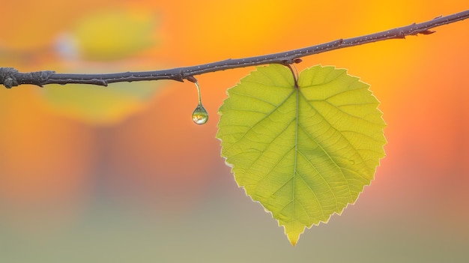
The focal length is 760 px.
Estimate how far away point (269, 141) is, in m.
0.275
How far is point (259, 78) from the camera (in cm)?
27.0
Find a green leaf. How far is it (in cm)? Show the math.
Location: (302, 142)
Opposite edges: (234, 87), (362, 190)
Span in the image = sqrt((362 - 234)^2 + (190 - 87)^2) = 164 px
Actual span ≈ 5.9 cm
Distance = focal length * actual span / span in the image = 760 * 5.9 / 164 = 27.3 cm
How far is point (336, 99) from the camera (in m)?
0.275
